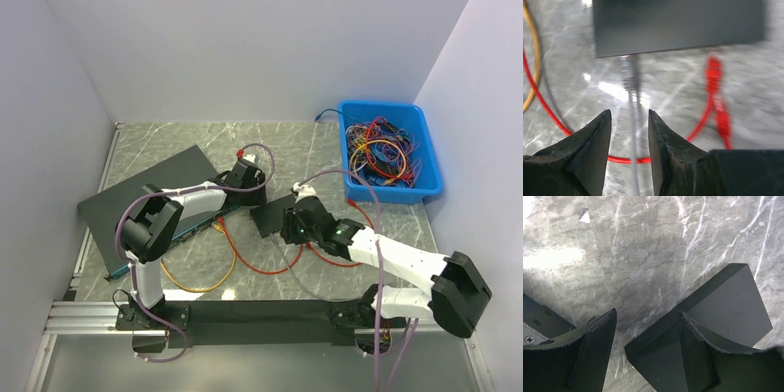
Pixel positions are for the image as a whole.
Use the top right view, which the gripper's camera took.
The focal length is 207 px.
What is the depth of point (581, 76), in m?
0.252
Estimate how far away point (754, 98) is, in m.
0.198
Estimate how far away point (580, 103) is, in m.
0.257
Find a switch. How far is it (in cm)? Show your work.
Location: (674, 7)
Edge pixels: (593, 11), (765, 6)
Apparent size = √((765 − 593)² + (11 − 6)²) = 172 px
Actual size ≈ 17.1 cm
Depth = focal length × actual size ÷ apparent size = 207 × 17.1 ÷ 172 = 20.6 cm
